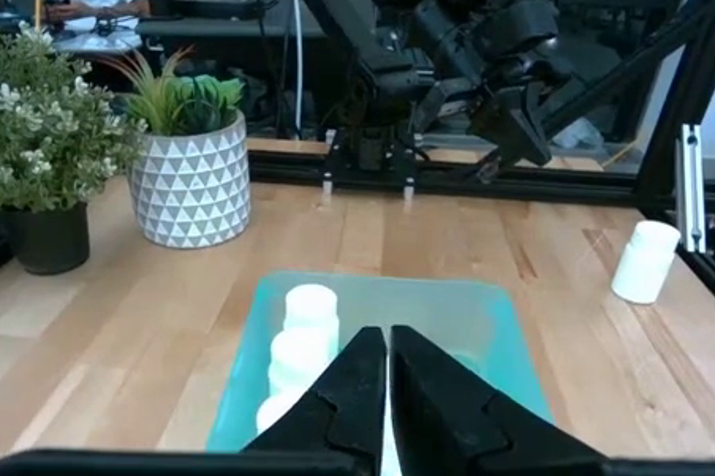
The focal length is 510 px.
### Panning which way, right or left, would be sensible if you want the white patterned pot near 189,184 centred in the shot?
left

### If this photo were rotated 360 degrees, which side would the plant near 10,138 be on, left or right?
left

### Right or left: which direction should I push the plant to widen its gap from the photo's centre line?
left

